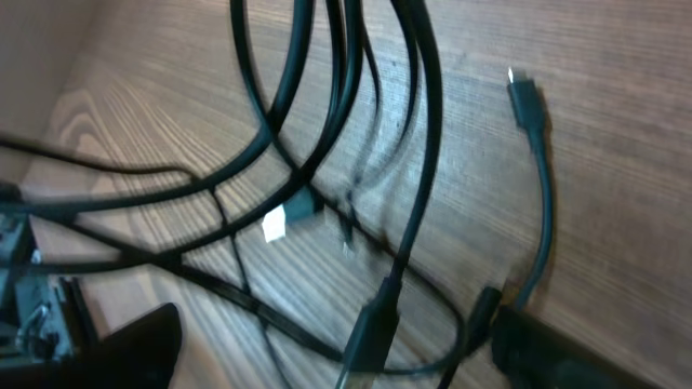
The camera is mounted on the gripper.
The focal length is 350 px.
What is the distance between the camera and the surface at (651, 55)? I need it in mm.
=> 143 mm
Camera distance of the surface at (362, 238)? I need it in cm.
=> 20.2 cm
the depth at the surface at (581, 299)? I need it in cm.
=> 13.8 cm
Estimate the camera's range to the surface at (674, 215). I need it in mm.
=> 128 mm
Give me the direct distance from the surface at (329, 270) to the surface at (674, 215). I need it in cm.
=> 15.9 cm
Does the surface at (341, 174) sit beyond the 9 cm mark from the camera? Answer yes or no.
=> yes
